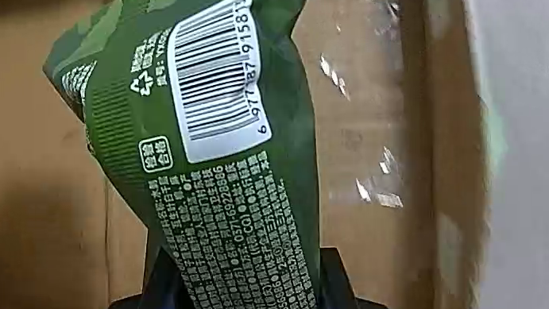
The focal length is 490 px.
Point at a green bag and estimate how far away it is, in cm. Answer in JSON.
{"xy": [187, 84], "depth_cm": 8.6}
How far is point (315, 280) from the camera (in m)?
0.095
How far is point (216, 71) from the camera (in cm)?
8.6
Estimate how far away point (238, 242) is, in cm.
9.1
